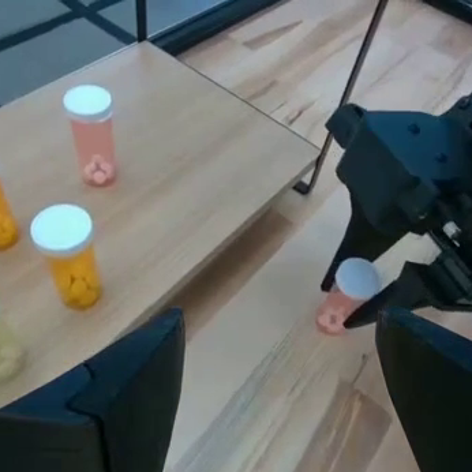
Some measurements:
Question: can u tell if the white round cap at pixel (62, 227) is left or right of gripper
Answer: left

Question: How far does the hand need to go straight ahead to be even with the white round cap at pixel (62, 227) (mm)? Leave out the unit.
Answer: 92

